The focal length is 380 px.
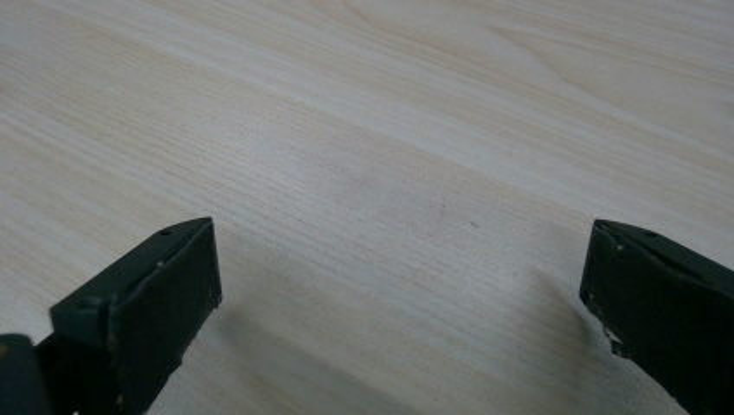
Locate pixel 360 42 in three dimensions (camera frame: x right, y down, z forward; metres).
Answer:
(-0.002, -0.068, 0.153)

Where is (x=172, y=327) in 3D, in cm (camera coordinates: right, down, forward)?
(-3.6, 2.2, 6.9)

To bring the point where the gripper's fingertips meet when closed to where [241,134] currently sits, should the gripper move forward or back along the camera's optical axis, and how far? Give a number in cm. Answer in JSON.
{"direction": "forward", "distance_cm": 1.9}

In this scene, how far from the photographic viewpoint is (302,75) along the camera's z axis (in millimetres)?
145

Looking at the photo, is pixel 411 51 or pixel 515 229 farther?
pixel 411 51

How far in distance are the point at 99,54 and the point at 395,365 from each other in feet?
0.54

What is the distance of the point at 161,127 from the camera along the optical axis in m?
0.13

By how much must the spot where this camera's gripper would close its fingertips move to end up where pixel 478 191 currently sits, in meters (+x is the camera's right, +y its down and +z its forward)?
(0.027, -0.014, 0.008)

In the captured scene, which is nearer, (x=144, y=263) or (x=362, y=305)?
(x=144, y=263)

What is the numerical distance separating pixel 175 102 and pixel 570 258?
144 mm

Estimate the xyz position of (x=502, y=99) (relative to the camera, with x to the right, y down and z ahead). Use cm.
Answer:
(5.1, -4.0, 13.9)

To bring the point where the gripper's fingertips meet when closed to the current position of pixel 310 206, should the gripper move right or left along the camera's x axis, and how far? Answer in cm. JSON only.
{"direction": "left", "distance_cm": 2.6}

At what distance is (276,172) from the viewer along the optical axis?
124 millimetres

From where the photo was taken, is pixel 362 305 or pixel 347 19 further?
pixel 347 19

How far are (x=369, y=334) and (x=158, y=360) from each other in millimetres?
52

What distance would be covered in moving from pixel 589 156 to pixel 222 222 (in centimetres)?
12.3

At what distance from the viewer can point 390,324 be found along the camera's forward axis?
0.10 m

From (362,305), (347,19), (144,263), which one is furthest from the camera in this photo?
(347,19)

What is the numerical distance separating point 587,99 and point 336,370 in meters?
0.13

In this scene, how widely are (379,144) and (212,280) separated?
71mm

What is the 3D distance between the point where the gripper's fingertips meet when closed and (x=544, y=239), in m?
0.04

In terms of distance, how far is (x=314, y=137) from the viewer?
0.13 m

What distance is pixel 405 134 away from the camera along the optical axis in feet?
0.43

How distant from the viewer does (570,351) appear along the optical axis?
0.322 ft

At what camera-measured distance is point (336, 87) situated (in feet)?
0.46

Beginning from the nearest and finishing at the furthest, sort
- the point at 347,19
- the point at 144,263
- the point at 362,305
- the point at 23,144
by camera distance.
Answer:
the point at 144,263 → the point at 362,305 → the point at 23,144 → the point at 347,19

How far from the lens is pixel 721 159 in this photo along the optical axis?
12.6 centimetres
